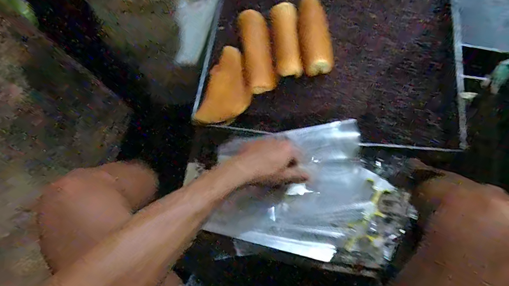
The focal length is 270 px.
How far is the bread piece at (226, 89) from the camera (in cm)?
47.1
